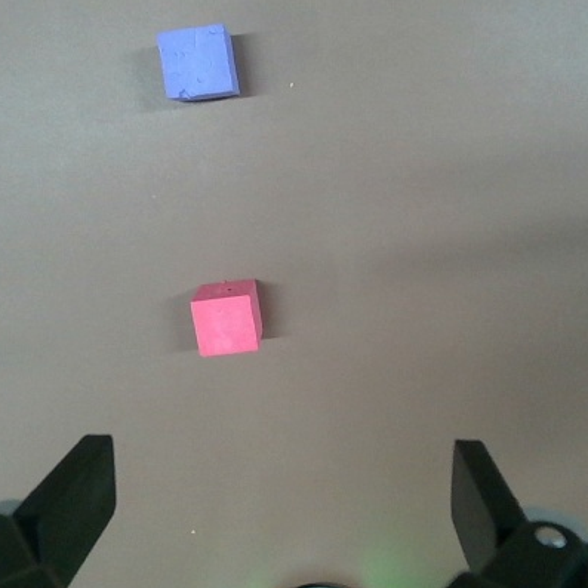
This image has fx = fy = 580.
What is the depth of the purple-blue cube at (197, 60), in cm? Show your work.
True size ≈ 6.3 cm
Endpoints: (193, 28), (203, 100)
Size in pixels = √((203 - 193)² + (100 - 28)²) = 73 px
Depth = focal length · true size / size in pixels = 580 · 6.3 / 73 = 50.1 cm
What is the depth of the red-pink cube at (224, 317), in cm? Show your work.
True size ≈ 6.6 cm
Endpoints: (194, 322), (260, 313)
Size in pixels = √((260 - 194)² + (322 - 313)²) = 67 px
Depth = focal length · true size / size in pixels = 580 · 6.6 / 67 = 57.1 cm
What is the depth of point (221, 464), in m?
0.671
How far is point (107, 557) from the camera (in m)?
0.695
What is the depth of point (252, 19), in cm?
56.6
